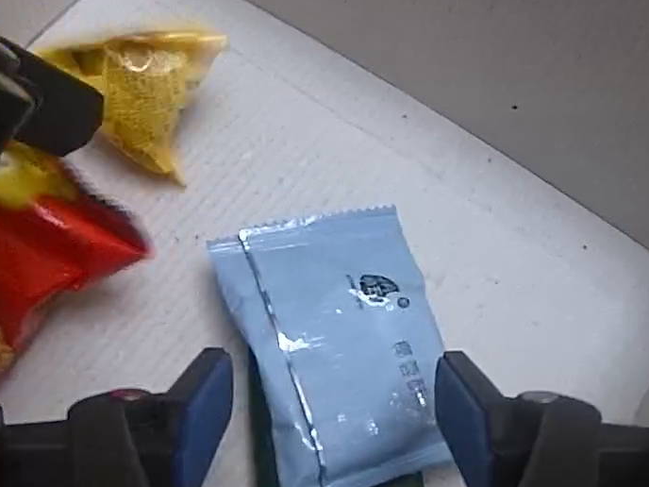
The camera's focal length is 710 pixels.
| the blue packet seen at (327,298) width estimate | 5.0 cm |
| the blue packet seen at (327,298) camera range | 19.4 cm |
